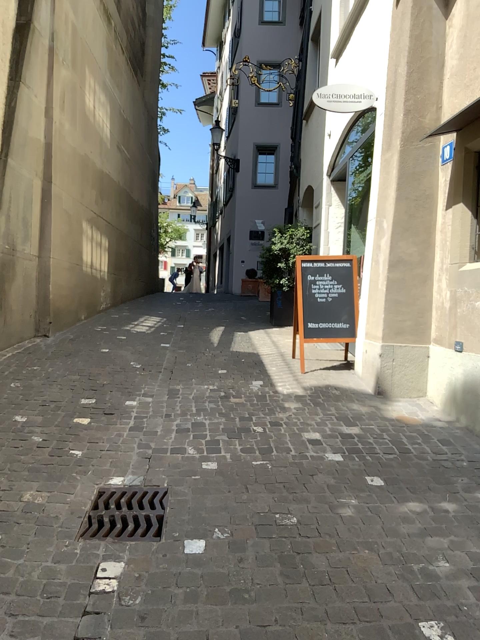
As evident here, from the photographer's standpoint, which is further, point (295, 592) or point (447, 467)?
point (447, 467)

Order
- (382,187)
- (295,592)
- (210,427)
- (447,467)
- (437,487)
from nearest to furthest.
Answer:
(295,592), (437,487), (447,467), (210,427), (382,187)

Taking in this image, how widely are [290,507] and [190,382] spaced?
2.37m

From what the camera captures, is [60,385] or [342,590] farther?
[60,385]

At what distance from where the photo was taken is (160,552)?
2273mm

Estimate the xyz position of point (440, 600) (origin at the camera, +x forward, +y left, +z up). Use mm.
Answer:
(2002, -744, -1054)

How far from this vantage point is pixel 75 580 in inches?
81.1

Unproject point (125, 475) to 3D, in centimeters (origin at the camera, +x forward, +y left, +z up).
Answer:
(297, 64, -87)

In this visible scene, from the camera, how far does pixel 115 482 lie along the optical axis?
2.85 meters

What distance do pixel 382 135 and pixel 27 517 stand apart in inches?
165

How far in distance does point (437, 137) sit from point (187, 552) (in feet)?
12.2

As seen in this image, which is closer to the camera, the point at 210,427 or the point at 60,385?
the point at 210,427

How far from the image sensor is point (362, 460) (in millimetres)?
3254

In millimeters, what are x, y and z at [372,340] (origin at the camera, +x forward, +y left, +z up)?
(4762, -1170, -195)

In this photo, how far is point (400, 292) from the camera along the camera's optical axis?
14.9 feet

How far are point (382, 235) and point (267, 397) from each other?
1.74 meters

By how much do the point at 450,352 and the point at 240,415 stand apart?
5.83 ft

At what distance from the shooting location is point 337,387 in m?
4.78

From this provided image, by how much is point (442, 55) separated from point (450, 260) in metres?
1.70

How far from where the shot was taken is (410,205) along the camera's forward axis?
450cm

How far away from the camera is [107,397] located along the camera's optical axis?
4.28 meters

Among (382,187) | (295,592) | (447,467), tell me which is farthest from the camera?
(382,187)

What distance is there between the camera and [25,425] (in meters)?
3.55
